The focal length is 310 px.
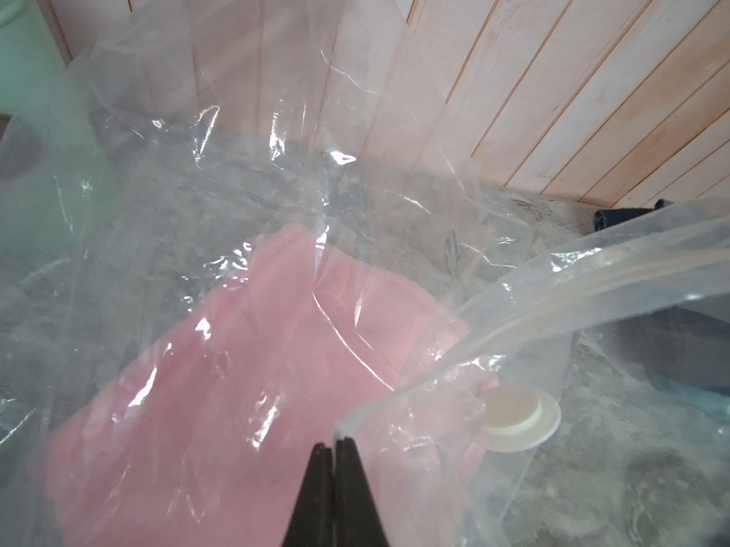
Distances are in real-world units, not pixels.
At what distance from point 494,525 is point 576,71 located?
16.18 inches

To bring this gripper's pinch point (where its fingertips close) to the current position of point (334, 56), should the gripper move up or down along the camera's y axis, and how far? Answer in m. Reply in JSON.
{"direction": "up", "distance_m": 0.258}

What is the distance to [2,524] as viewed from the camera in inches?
5.45

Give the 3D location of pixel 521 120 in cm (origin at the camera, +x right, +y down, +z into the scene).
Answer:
(18.4, -17.1, 38.9)

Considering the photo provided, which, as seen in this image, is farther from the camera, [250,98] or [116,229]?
[250,98]

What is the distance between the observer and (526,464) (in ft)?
0.80

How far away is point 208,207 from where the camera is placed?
272 mm

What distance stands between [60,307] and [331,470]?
23.6cm

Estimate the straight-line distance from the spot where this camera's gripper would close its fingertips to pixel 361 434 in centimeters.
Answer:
12.8

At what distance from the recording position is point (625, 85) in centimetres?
37.1

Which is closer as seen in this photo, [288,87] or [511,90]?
[288,87]

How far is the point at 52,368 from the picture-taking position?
17.7 cm

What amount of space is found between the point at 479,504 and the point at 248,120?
0.40 m

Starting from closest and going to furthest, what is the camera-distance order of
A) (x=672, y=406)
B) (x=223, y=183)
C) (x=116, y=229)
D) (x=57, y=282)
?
(x=57, y=282)
(x=116, y=229)
(x=223, y=183)
(x=672, y=406)

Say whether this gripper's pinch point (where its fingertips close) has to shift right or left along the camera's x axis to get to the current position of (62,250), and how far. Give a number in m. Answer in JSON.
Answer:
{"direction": "left", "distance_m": 0.221}

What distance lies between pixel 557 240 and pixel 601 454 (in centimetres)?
22.2

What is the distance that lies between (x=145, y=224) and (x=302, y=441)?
20.8 cm

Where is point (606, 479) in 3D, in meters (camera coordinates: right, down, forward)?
(0.190, 0.153, 0.261)

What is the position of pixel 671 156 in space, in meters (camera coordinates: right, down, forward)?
(0.405, -0.147, 0.453)

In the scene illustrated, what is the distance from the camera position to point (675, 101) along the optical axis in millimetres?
393

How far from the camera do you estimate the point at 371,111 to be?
35.6 centimetres

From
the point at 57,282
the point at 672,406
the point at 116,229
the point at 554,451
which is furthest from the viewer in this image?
the point at 672,406

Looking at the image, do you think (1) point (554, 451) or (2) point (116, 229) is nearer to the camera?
(2) point (116, 229)

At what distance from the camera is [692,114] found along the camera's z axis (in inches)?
16.07

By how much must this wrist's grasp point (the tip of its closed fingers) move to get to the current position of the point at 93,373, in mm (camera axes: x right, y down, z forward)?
(-168, 10, 89)

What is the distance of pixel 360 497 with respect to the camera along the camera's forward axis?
0.227 feet

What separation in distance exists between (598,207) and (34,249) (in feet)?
2.20
